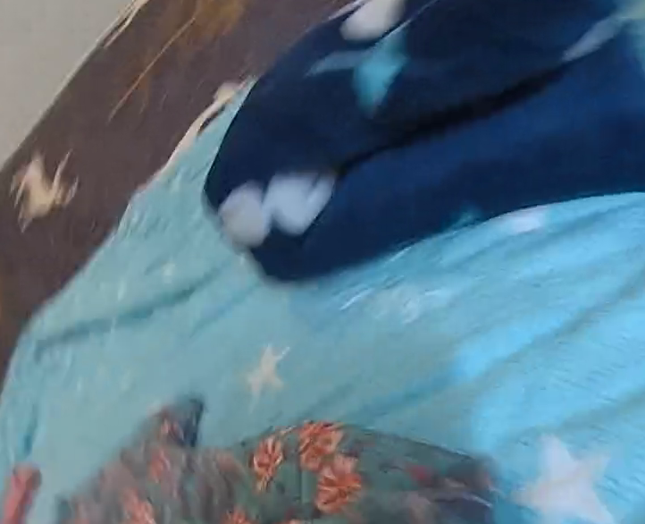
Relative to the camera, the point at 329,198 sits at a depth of 23.3 centimetres.
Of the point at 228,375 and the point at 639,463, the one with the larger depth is the point at 228,375.
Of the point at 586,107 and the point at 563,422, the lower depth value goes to the point at 563,422.
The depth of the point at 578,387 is 13.4 centimetres.
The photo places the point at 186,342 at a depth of 35.5 centimetres.
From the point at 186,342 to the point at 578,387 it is 27.3 centimetres.
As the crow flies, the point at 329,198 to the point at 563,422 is 13.8 centimetres.
